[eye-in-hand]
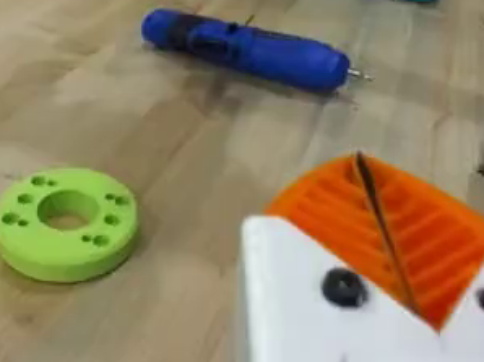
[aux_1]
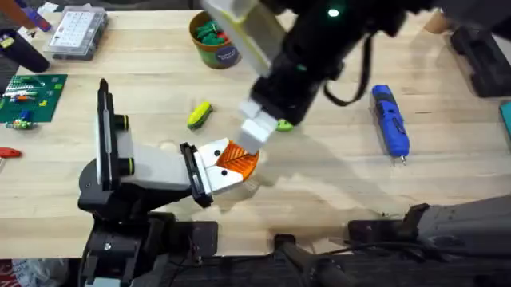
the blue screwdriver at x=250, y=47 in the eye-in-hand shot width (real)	4.4 cm
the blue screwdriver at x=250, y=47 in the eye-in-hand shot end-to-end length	21.1 cm
